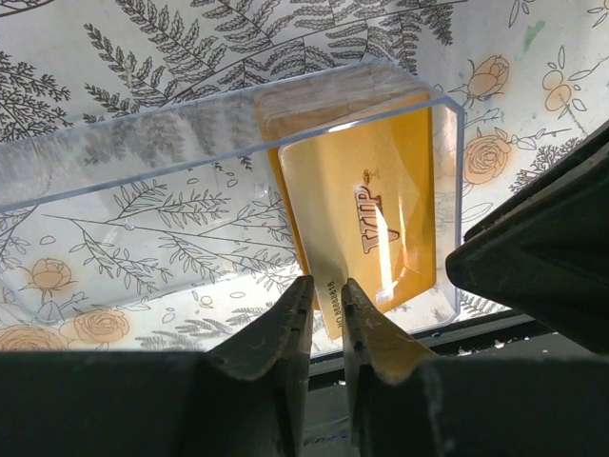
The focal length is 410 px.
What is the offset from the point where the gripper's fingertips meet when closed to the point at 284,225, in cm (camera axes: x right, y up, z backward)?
(-1.7, 2.2, -5.2)

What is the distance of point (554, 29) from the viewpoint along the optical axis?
16.5 cm

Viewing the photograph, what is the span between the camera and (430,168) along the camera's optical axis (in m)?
0.139

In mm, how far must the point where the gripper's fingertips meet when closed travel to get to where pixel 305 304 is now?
36

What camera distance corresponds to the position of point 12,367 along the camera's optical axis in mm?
35

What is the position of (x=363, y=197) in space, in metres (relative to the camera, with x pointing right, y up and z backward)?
(0.020, 0.010, -0.139)

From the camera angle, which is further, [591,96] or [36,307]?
[36,307]

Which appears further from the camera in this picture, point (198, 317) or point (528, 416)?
point (198, 317)

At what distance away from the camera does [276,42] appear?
156 millimetres

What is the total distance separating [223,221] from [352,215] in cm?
7.8

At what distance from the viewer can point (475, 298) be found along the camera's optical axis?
24.9cm

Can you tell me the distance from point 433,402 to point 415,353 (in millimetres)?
48

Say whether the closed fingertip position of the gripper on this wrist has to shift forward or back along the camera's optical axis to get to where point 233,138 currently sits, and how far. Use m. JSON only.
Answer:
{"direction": "forward", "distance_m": 0.025}

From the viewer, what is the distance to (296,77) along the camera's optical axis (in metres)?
0.164

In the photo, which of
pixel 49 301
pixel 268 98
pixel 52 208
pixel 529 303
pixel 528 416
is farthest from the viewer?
pixel 49 301

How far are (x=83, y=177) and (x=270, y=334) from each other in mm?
128

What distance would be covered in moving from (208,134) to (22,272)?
0.369 feet

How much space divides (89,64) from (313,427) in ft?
0.876

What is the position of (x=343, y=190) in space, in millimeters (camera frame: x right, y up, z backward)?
(13, 12, -135)

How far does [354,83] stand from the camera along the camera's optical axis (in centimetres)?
15.1

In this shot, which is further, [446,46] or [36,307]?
[36,307]

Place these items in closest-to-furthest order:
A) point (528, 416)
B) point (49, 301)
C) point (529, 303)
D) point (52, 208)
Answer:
point (528, 416), point (529, 303), point (52, 208), point (49, 301)

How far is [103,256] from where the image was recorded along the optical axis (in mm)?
198

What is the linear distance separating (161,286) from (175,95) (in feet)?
0.319

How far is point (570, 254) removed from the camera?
10.5 centimetres

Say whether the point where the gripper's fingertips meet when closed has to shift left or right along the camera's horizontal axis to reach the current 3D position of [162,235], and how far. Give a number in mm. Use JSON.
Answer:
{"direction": "left", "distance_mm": 74}

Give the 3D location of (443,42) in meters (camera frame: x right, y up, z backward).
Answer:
(0.057, 0.076, -0.163)
